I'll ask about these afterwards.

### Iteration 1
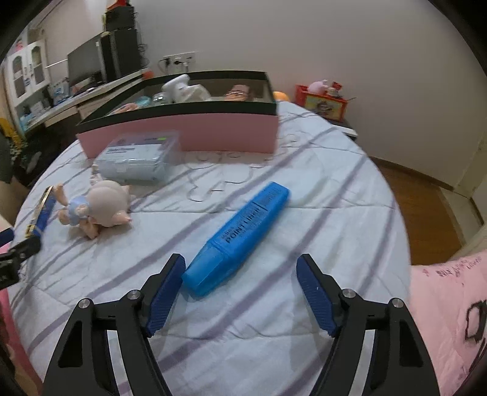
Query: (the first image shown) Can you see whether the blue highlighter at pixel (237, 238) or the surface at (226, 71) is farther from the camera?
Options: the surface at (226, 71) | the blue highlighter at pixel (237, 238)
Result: the surface at (226, 71)

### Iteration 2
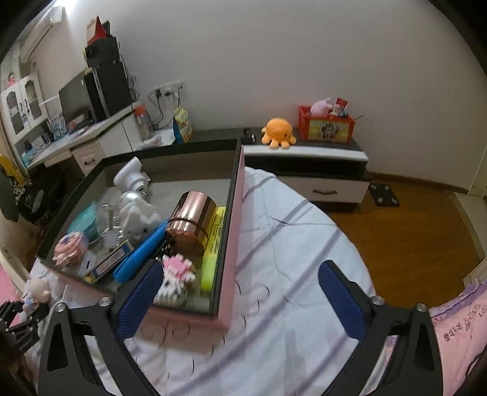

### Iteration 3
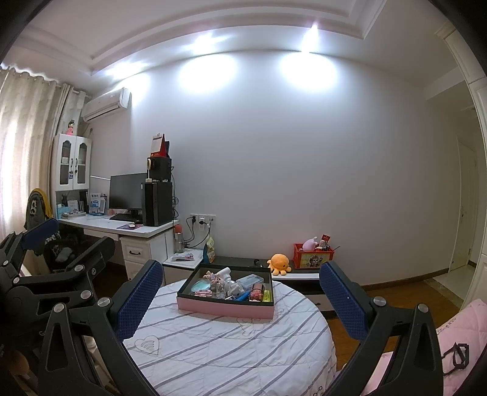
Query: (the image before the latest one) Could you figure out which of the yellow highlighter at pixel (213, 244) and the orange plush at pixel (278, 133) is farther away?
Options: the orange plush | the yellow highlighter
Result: the orange plush
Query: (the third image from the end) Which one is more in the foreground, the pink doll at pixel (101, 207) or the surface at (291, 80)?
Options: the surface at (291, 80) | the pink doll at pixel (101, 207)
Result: the pink doll at pixel (101, 207)
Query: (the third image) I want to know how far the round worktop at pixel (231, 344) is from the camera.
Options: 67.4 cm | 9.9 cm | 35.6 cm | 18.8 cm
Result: 35.6 cm
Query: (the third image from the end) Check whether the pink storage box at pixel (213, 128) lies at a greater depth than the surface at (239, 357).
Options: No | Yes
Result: Yes
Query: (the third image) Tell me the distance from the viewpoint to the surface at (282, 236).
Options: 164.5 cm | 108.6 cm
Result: 164.5 cm
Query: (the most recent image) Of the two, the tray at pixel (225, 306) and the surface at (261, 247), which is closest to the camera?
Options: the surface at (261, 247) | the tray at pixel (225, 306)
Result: the tray at pixel (225, 306)
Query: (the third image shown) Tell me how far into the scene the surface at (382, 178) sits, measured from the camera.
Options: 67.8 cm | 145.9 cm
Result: 145.9 cm
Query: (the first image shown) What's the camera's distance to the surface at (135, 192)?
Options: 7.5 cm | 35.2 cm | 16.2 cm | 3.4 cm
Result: 16.2 cm
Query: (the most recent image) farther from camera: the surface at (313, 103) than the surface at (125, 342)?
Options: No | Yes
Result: Yes
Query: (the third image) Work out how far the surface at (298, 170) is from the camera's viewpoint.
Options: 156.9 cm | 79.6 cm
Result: 156.9 cm
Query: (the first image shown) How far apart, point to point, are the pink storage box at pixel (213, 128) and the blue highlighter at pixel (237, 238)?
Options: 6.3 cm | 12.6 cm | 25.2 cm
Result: 12.6 cm
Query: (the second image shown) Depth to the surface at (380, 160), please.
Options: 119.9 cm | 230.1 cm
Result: 119.9 cm
